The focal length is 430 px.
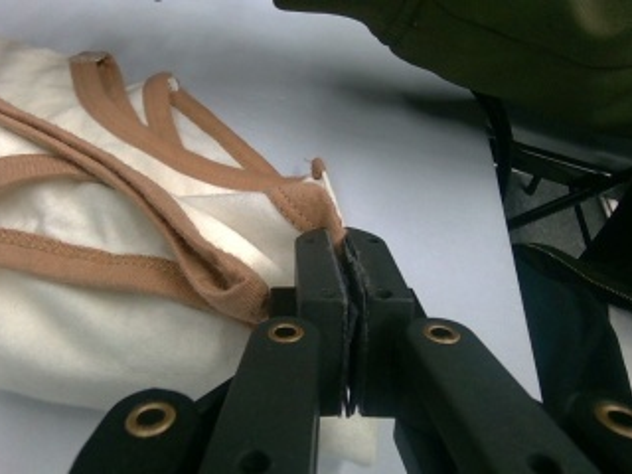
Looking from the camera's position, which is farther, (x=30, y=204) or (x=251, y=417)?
(x=30, y=204)

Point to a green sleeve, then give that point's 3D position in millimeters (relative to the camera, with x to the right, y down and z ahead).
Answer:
(520, 48), at (95, -88, 203)

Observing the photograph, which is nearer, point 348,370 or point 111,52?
point 348,370

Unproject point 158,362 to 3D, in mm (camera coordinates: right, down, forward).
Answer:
(-44, 35, 117)

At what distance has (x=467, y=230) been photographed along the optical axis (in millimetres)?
207

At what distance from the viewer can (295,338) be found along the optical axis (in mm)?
70

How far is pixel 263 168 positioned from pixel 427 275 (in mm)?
87

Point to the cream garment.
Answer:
(28,259)

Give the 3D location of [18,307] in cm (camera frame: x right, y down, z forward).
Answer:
(-8.2, 1.9, 11.5)

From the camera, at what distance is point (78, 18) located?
24.1 centimetres

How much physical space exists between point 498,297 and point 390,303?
0.128 m

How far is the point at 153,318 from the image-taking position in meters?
0.120

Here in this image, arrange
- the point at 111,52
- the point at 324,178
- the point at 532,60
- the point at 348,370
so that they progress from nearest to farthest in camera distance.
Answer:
the point at 348,370, the point at 324,178, the point at 532,60, the point at 111,52

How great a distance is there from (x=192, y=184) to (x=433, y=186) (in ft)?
0.389

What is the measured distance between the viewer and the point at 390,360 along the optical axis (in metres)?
0.079

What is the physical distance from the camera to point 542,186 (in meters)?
1.082

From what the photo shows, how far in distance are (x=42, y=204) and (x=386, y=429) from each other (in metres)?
0.132

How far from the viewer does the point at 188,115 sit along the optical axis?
21.0cm

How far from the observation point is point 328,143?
0.222 metres
